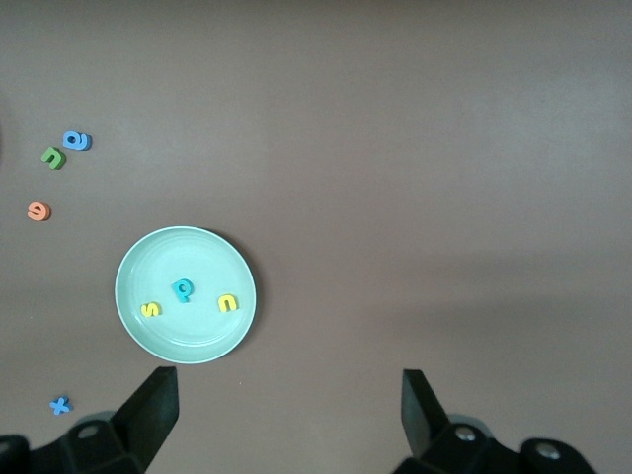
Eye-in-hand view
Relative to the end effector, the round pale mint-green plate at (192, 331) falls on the left.
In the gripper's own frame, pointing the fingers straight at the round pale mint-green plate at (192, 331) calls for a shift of 17.2 centimetres to the left and 12.2 centimetres down.
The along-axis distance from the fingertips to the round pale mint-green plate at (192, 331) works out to 38.8 centimetres.
